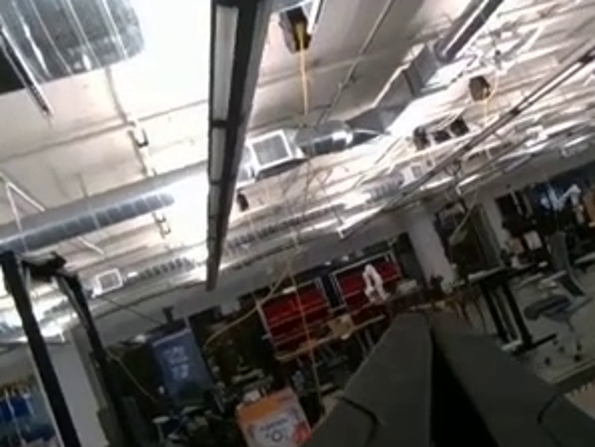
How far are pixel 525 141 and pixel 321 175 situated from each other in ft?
5.660

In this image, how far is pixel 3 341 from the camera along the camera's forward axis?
506.8cm

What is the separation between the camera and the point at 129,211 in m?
4.980

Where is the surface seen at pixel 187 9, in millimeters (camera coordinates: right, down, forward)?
(-414, -818, 2548)

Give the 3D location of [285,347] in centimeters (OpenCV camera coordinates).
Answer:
(-8.5, 99.2, 521.7)

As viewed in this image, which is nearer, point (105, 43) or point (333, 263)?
point (105, 43)

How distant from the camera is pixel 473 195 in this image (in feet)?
17.595

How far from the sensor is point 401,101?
5.242 metres

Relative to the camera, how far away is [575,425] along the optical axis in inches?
2.53

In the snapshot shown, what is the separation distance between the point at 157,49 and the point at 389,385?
2825 mm

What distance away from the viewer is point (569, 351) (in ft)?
16.766

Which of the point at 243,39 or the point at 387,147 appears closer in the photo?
the point at 243,39

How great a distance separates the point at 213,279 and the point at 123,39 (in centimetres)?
306.5

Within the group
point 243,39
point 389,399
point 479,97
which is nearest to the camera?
point 389,399

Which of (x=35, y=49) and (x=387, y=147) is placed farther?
(x=387, y=147)

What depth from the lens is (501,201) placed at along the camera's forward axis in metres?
5.288

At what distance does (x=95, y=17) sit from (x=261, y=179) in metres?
3.078

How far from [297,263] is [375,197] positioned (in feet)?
2.795

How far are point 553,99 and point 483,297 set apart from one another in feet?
5.709

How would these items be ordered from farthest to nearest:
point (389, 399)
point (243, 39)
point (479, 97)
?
point (479, 97)
point (243, 39)
point (389, 399)

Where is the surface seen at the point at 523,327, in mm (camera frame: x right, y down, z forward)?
(1888, 868, 5259)

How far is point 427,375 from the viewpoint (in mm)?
83

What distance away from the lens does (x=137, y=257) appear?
17.646ft
